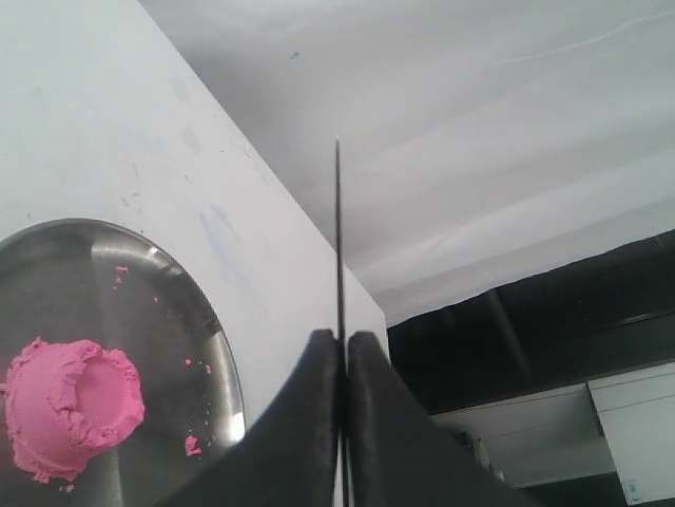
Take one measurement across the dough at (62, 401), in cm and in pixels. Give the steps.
Actual size ≈ 7.3 cm
Endpoints: (19, 354), (107, 449)
Size in the image = √((107 − 19)² + (449 − 354)²) = 129 px
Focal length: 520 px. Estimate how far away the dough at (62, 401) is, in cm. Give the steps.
Depth = focal length × actual size / size in the image = 520 × 7.3 / 129 = 29.4 cm
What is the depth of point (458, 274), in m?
1.054
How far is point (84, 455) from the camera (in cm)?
28.1
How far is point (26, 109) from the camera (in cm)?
36.6
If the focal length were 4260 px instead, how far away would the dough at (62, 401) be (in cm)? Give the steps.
Depth = focal length × actual size / size in the image = 4260 × 7.3 / 129 = 241.1 cm
